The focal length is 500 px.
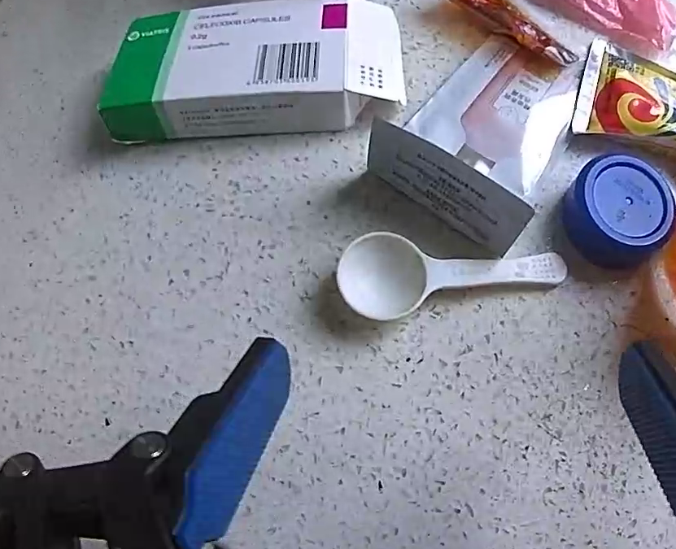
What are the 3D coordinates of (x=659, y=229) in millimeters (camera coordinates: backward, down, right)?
(-153, -14, 115)

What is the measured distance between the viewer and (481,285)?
0.168 meters

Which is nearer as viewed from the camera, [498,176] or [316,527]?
[316,527]

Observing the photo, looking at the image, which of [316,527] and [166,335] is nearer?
[316,527]

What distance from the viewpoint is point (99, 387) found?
0.177 m

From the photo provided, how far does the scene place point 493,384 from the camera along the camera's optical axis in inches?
6.42

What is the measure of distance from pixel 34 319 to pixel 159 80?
0.114 meters

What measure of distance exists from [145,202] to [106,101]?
4.6cm

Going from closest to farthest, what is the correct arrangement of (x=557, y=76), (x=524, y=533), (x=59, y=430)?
(x=524, y=533) → (x=59, y=430) → (x=557, y=76)

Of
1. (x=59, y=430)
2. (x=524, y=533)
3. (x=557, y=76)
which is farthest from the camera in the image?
(x=557, y=76)

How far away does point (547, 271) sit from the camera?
0.168m

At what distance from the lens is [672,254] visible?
0.154 metres

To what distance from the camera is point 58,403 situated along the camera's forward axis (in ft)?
0.578

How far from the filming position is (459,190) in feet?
0.541

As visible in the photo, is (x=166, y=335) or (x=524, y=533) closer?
(x=524, y=533)

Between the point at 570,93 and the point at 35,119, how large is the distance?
27.0 centimetres

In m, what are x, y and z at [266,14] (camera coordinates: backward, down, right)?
(-0.195, -0.110, -0.036)

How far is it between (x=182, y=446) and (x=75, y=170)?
0.572 ft

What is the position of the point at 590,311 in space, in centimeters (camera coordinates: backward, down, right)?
(-16.6, 1.6, 9.1)

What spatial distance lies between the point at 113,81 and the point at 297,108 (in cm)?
8.4

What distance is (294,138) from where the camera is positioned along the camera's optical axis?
0.659 feet

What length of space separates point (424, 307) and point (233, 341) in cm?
7.0

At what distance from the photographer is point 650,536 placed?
0.450ft
